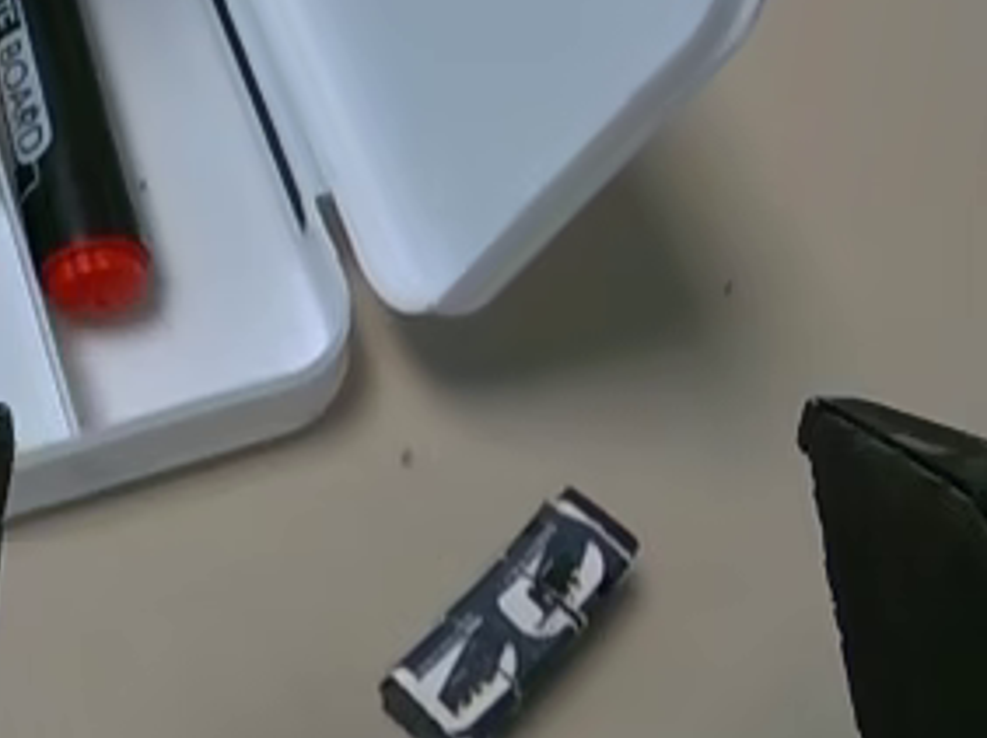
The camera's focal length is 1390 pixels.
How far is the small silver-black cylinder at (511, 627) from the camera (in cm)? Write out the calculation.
True size ≈ 1.6 cm
Edge pixels: (468, 591), (554, 662)
Size in the image = √((554 - 468)² + (662 - 591)²) = 112 px
Depth = focal length × true size / size in the image = 1390 × 1.6 / 112 = 19.9 cm
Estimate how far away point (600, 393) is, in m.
0.232
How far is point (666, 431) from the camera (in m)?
0.229
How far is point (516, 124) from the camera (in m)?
0.195
